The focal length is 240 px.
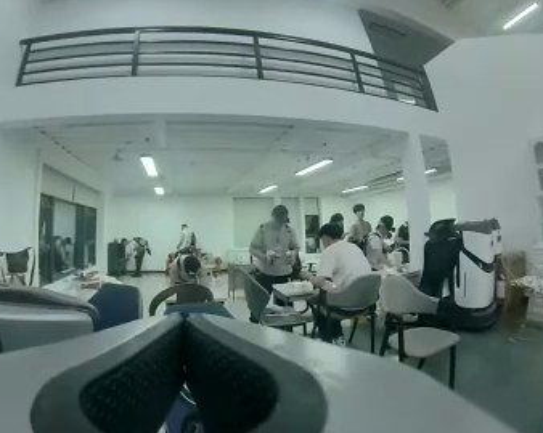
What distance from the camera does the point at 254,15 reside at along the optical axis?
3.38 meters

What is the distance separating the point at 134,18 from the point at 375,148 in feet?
17.13

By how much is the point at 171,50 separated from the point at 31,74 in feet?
6.84

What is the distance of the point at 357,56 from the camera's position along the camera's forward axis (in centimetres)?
397.9

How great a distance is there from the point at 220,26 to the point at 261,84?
4.701 feet

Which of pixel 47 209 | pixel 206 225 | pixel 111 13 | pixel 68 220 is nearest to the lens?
pixel 111 13

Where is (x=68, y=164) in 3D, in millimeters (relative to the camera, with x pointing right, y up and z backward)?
(-4078, 1057, -3681)

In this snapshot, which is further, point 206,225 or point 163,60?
point 206,225

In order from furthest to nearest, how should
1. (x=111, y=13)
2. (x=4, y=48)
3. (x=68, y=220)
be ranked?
(x=68, y=220) → (x=111, y=13) → (x=4, y=48)

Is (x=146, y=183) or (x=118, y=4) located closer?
(x=118, y=4)

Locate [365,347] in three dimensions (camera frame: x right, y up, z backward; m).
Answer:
(1.109, -1.429, -2.660)

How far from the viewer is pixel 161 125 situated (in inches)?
116.63

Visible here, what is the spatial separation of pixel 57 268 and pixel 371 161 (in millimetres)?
7939

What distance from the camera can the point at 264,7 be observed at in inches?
136.91

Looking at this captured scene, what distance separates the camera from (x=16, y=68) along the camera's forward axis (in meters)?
1.77

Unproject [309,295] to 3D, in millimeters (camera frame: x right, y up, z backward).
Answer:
(410, -815, -2581)

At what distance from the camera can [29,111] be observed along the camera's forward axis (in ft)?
5.72

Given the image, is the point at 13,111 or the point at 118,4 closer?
the point at 13,111

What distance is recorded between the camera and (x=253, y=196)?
7.16m

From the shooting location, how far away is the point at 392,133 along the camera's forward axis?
3872 mm

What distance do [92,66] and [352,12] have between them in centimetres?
519.5

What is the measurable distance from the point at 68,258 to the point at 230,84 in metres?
5.40

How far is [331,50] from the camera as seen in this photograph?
12.199 feet
